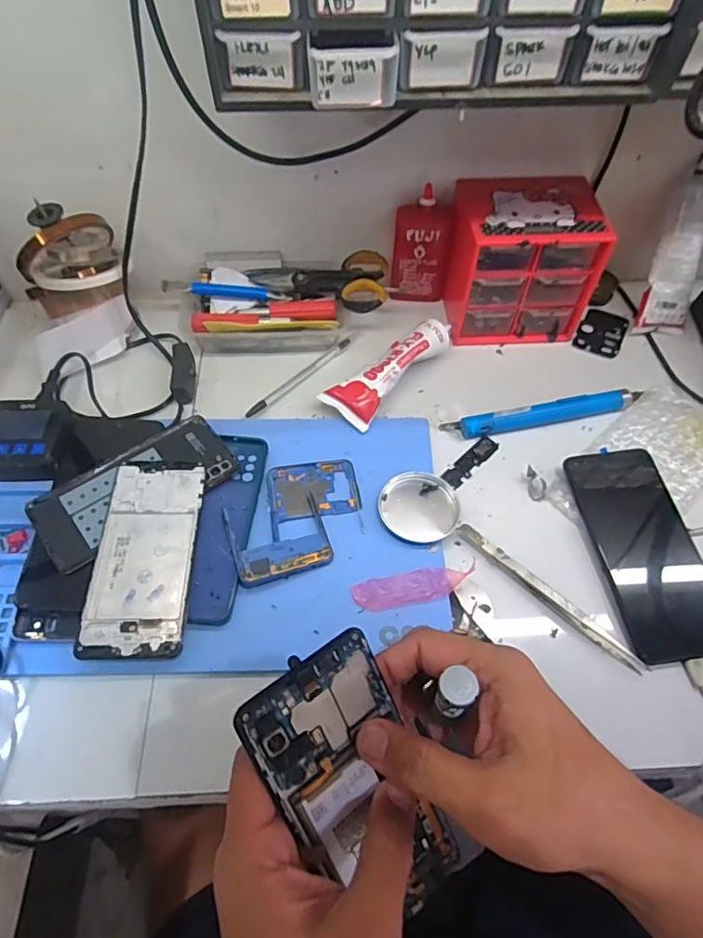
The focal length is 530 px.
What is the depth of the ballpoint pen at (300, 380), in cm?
51.7
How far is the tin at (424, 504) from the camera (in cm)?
43.4
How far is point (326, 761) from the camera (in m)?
0.259
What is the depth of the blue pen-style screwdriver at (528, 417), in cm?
49.3
